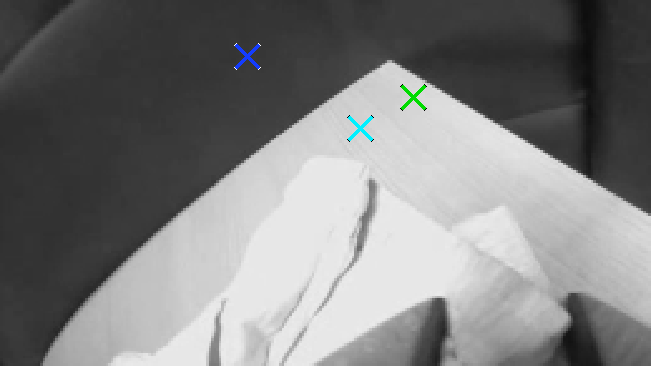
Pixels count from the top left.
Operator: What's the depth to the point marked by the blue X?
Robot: 319 millimetres
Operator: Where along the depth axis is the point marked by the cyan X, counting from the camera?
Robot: 305 millimetres
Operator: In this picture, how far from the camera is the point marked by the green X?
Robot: 293 millimetres
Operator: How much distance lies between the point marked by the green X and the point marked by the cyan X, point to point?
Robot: 50 millimetres
